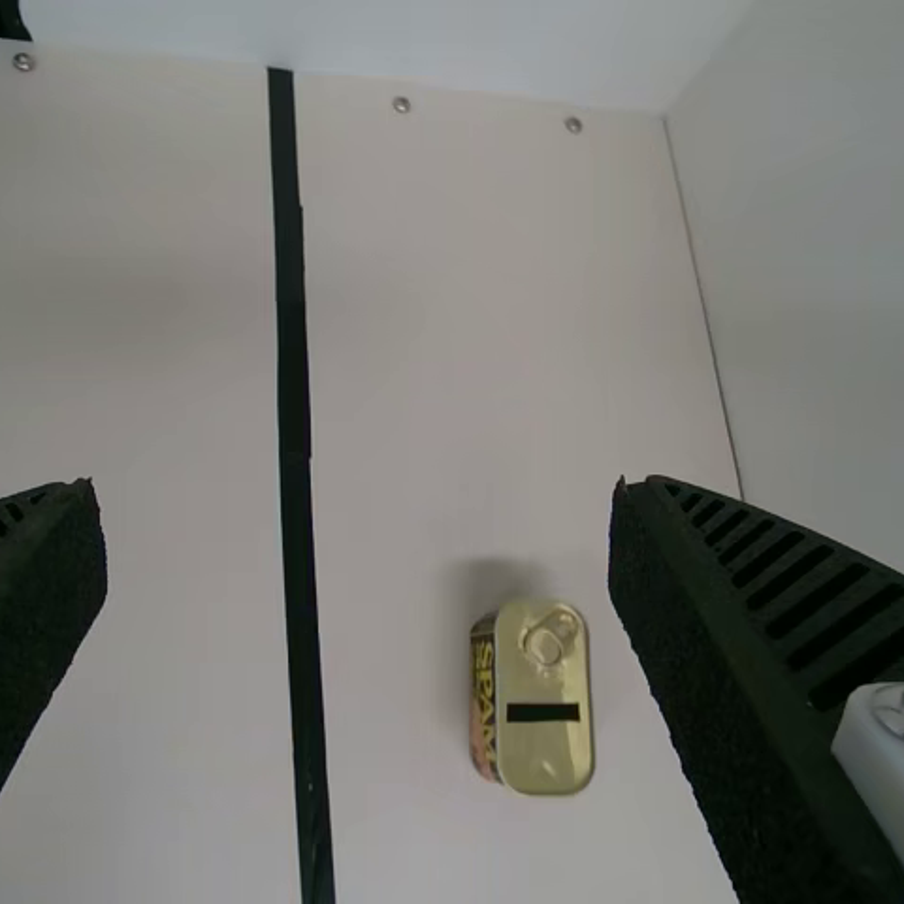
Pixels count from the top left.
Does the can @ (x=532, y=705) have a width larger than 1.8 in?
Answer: yes
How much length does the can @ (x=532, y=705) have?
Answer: 3.9 in
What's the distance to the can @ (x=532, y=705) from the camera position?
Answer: 15.6 in
